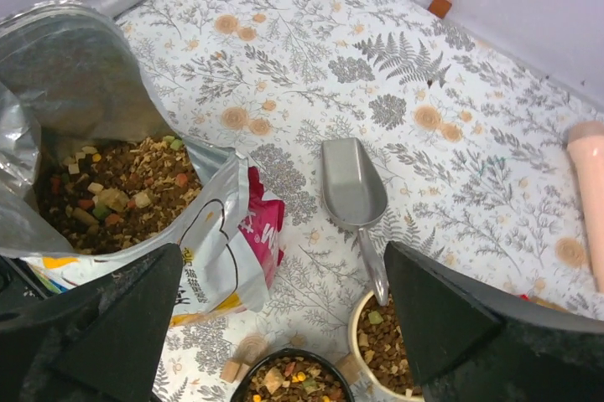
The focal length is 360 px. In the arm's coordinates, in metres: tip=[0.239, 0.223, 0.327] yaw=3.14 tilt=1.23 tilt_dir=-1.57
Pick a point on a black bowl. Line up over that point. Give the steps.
Black bowl: at (287, 352)
Going straight down, the gripper lands at: (287, 308)
Offset right in the image ≈ 0.000 m
Offset up in the image ≈ -0.049 m
Image right, in the arm's axes = (cos(yaw), sin(yaw)) = (cos(3.14), sin(3.14)) = (-1.000, 0.002)
Image up, in the arm's axes = (-sin(yaw), cos(yaw)) = (-0.002, -1.000)
Move = offset right · image right + offset up · image up = 0.000 · (-1.000, 0.002) + (-0.049) · (-0.002, -1.000) = (0.000, 0.049) m
New position = tip + move = (0.239, 0.223) + (0.000, 0.049) = (0.239, 0.272) m
Length of the move = √(0.000² + 0.049²) = 0.049 m
Lined up to begin with (within 0.02 m)? 0.049 ≥ 0.02, so no
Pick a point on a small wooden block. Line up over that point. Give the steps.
Small wooden block: at (227, 376)
Going straight down, the gripper lands at: (287, 308)
Offset right in the image ≈ -0.064 m
Offset up in the image ≈ -0.074 m
Image right, in the arm's axes = (cos(yaw), sin(yaw)) = (cos(3.14), sin(3.14)) = (-1.000, 0.002)
Image up, in the arm's axes = (-sin(yaw), cos(yaw)) = (-0.002, -1.000)
Move = offset right · image right + offset up · image up = -0.064 · (-1.000, 0.002) + (-0.074) · (-0.002, -1.000) = (0.064, 0.074) m
New position = tip + move = (0.239, 0.223) + (0.064, 0.074) = (0.303, 0.297) m
Length of the move = √(0.064² + 0.074²) = 0.098 m
Lined up to begin with (within 0.02 m)? 0.098 ≥ 0.02, so no
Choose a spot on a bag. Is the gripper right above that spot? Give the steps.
Bag: at (39, 92)
Going straight down, the gripper lands at: (287, 308)
Offset right in the image ≈ -0.186 m
Offset up in the image ≈ 0.141 m
Image right, in the arm's axes = (cos(yaw), sin(yaw)) = (cos(3.14), sin(3.14)) = (-1.000, 0.002)
Image up, in the arm's axes = (-sin(yaw), cos(yaw)) = (-0.002, -1.000)
Move = offset right · image right + offset up · image up = -0.186 · (-1.000, 0.002) + 0.141 · (-0.002, -1.000) = (0.186, -0.141) m
New position = tip + move = (0.239, 0.223) + (0.186, -0.141) = (0.425, 0.082) m
Length of the move = √(0.186² + (-0.141)²) = 0.233 m
Lined up (within 0.02 m)? 0.233 ≥ 0.02, so no
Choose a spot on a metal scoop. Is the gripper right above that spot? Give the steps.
Metal scoop: at (353, 188)
Going straight down, the gripper lands at: (287, 308)
Offset right in the image ≈ 0.091 m
Offset up in the image ≈ 0.159 m
Image right, in the arm's axes = (cos(yaw), sin(yaw)) = (cos(3.14), sin(3.14)) = (-1.000, 0.002)
Image up, in the arm's axes = (-sin(yaw), cos(yaw)) = (-0.002, -1.000)
Move = offset right · image right + offset up · image up = 0.091 · (-1.000, 0.002) + 0.159 · (-0.002, -1.000) = (-0.091, -0.159) m
New position = tip + move = (0.239, 0.223) + (-0.091, -0.159) = (0.148, 0.064) m
Length of the move = √((-0.091)² + (-0.159)²) = 0.183 m
Lined up (within 0.02 m)? 0.183 ≥ 0.02, so no
